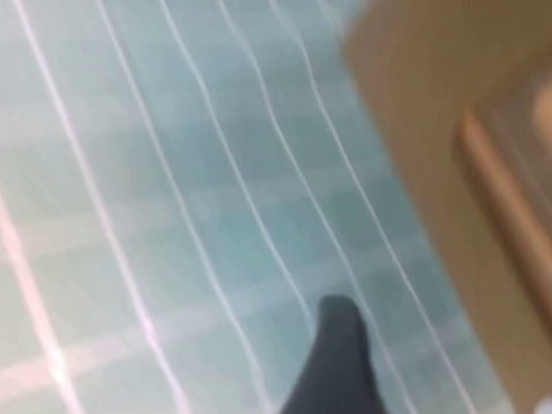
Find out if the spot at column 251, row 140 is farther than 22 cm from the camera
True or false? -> true
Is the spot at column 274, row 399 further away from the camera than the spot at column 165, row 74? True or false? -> false
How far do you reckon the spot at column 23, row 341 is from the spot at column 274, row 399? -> roughly 11 cm
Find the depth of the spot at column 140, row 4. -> roughly 37 cm
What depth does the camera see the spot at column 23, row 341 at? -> roughly 26 cm
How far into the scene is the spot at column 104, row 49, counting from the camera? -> roughly 34 cm
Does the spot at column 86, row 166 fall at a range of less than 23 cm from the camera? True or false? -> false
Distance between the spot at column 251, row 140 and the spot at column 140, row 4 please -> roughly 9 cm
